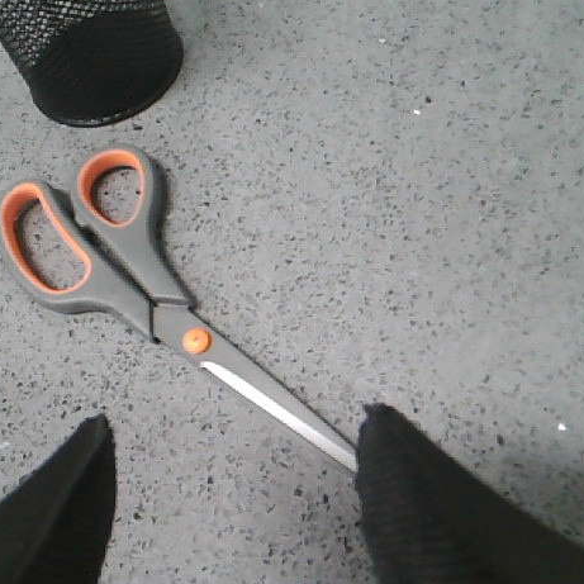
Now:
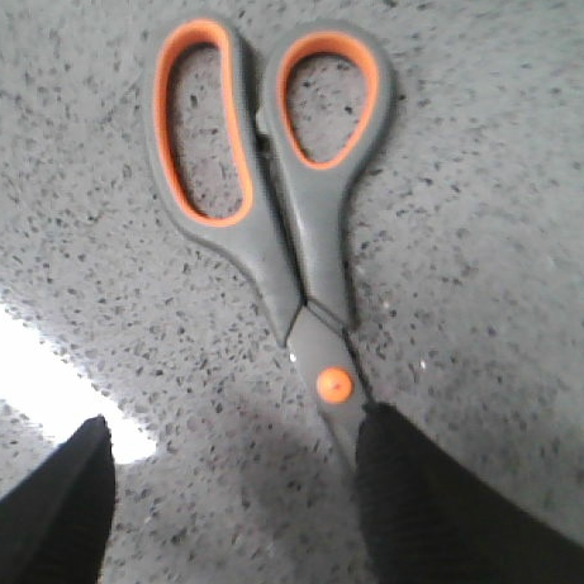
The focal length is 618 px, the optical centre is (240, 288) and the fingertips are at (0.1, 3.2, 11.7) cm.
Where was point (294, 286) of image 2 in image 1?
[140, 296]
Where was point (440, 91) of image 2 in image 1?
[189, 156]
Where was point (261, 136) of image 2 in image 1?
[85, 229]
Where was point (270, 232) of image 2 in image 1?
[110, 274]
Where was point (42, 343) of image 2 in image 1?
out of view
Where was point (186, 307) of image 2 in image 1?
[80, 356]
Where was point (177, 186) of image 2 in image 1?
[40, 283]
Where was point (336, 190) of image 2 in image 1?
[142, 229]
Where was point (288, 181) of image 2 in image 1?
[111, 243]
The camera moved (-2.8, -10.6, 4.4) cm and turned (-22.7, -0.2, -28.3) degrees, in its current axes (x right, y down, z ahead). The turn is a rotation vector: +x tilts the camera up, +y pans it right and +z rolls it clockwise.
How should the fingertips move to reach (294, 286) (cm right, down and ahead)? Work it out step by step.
Match in image 1: (140, 296)
Lens distortion: small
Without the rotation = (140, 296) rotated by (22.7, 0.2, 28.3) degrees = (206, -5)
Shift in y = -5 - 286 = -291 px
Pixels from centre = -5 - 288 = -293 px
Depth = (focal length × move down - pixels from centre × move ahead) / shift = (618 × (-10.6) - (-293) × 4.4) / (-291) = (-6550.8 - (-1289.2)) / (-291) = -5261.6 / (-291) = 18.1 cm
Right of the camera = (x - centre x) × depth / focal length = (294 - 240) × 18.1 / 618 = 1.6 cm
Down from the camera = (y - centre y) × depth / focal length = (286 - 288) × 18.1 / 618 = -0.1 cm
From the fingertips = (right, down, depth) - fingertips = (1.6, -0.1, 18.1) - (0.1, 3.2, 11.7) = (1.5, -3.3, 6.4) cm
Between the fingers? no
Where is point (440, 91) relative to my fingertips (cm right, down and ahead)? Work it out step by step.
Match in image 1: (189, 156)
Lens distortion: small
Without the rotation = (189, 156) rotated by (22.7, 0.2, 28.3) degrees = (331, -140)
Shift in y = -140 - 91 = -231 px
Pixels from centre = -140 - 288 = -428 px
Depth = (focal length × move down - pixels from centre × move ahead) / shift = (618 × (-10.6) - (-428) × 4.4) / (-231) = (-6550.8 - (-1883.2)) / (-231) = -4667.6 / (-231) = 20.2 cm
Right of the camera = (x - centre x) × depth / focal length = (440 - 240) × 20.2 / 618 = 6.5 cm
Down from the camera = (y - centre y) × depth / focal length = (91 - 288) × 20.2 / 618 = -6.4 cm
From the fingertips = (right, down, depth) - fingertips = (6.5, -6.4, 20.2) - (0.1, 3.2, 11.7) = (6.4, -9.6, 8.5) cm
Between the fingers? no
